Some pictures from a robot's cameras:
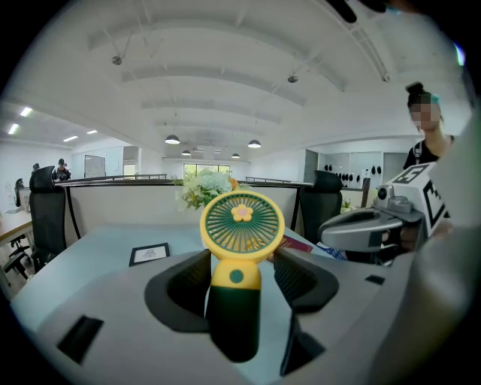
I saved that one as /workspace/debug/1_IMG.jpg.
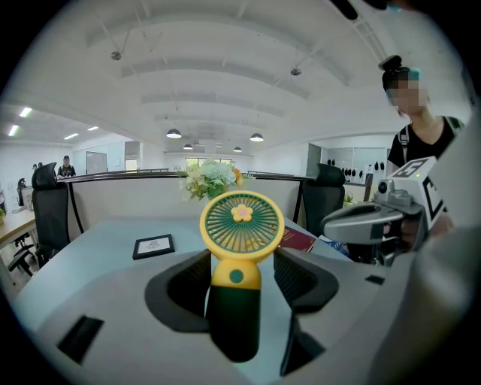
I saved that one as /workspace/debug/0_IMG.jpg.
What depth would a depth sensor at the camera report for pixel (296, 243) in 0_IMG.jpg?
I'd estimate 0.38 metres.
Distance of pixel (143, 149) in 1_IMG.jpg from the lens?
I'd estimate 3.46 metres.
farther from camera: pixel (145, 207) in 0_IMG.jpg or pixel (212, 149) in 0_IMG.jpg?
That would be pixel (212, 149) in 0_IMG.jpg.
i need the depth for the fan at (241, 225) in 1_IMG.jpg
It's about 0.11 metres away.
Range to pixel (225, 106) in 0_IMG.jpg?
3.43 metres, roughly.
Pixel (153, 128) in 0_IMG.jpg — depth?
Around 3.53 metres.
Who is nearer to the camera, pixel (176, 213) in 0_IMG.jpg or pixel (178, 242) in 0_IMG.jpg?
Pixel (178, 242) in 0_IMG.jpg, it seems.
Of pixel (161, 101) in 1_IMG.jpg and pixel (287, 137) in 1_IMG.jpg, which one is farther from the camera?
Pixel (287, 137) in 1_IMG.jpg is further away.
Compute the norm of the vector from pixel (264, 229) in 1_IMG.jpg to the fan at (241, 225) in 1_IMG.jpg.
Approximately 0.02 metres.
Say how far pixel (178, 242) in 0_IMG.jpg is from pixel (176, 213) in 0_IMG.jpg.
The distance is about 0.27 metres.
